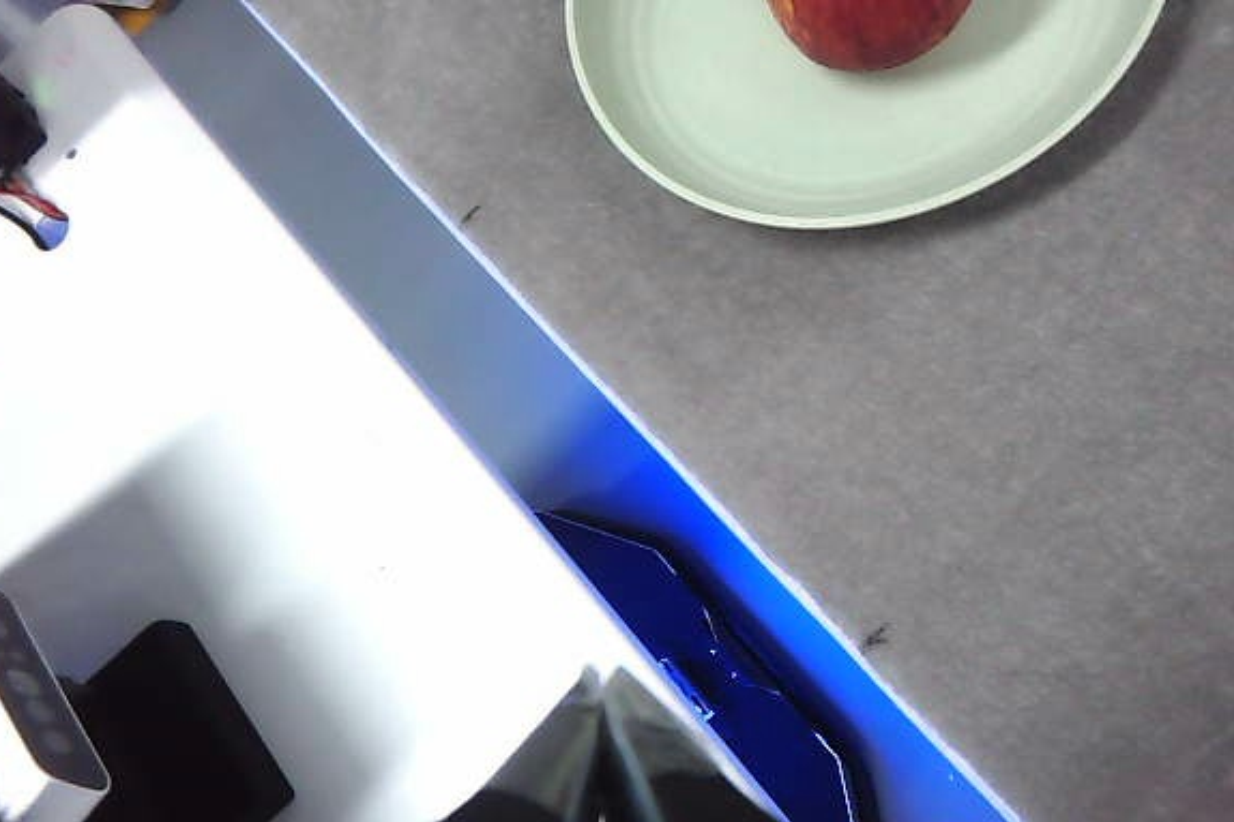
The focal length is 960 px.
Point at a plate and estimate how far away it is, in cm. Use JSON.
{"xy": [767, 138], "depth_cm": 34.6}
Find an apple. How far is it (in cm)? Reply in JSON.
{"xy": [842, 33], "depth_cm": 30.7}
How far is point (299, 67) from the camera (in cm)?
42.0
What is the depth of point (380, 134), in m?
0.396
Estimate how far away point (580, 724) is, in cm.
11.2
